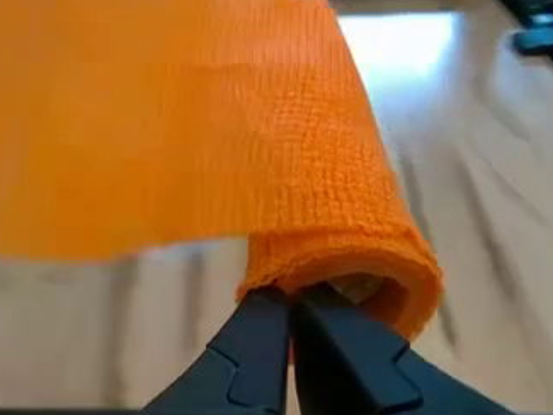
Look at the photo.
1. Based on this photo, what's the distance between the spot at pixel (x=535, y=126) and the spot at pixel (x=439, y=79), in cm?
7.4
2. Based on this photo, what's the distance between the spot at pixel (x=249, y=125) and the spot at pixel (x=548, y=359), in cm?
18.0
3. Based on this photo, what's the distance between the spot at pixel (x=332, y=182) and the spot at pixel (x=470, y=72), in cm?
33.1
4. I'd like to know how much farther the spot at pixel (x=439, y=79) is than the spot at pixel (x=548, y=359) from where the camera is. I need it in cm.
16.2
5. distance camera the spot at pixel (x=535, y=126)
I need it in cm.
35.6
